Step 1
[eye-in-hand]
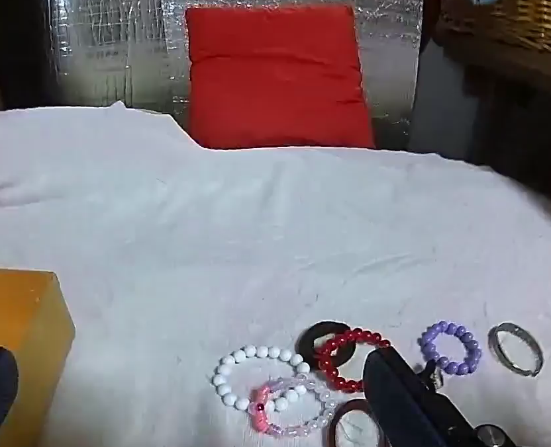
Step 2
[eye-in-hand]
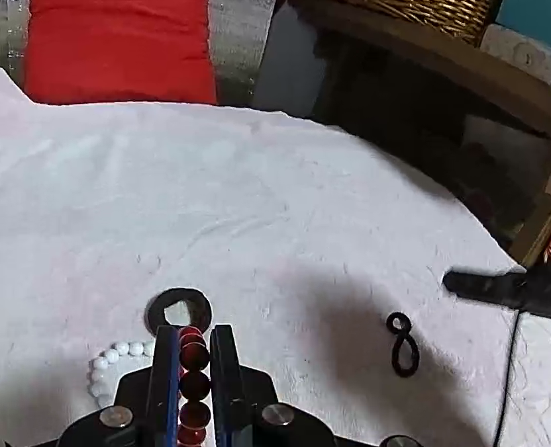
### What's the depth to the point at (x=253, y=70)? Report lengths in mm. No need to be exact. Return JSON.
{"result_mm": 1063}

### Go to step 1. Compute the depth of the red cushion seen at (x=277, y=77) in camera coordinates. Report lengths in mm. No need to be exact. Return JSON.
{"result_mm": 850}

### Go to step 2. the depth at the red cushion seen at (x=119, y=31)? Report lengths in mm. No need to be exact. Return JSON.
{"result_mm": 715}

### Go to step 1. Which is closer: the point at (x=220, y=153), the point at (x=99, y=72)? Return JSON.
{"result": "point at (x=220, y=153)"}

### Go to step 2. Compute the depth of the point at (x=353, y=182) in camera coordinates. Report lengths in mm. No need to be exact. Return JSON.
{"result_mm": 578}

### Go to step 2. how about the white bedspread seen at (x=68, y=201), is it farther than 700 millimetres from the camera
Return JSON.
{"result": false}

